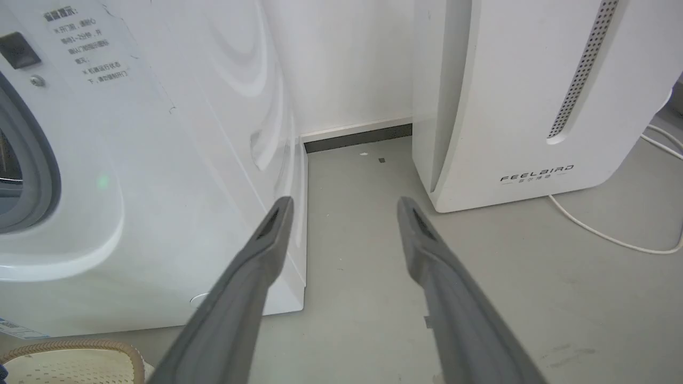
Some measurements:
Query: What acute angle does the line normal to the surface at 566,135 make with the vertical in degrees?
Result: 86°
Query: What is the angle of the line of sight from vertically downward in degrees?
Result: 46°
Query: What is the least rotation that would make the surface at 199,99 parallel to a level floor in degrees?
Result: 90°
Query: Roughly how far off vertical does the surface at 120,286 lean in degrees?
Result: 2°
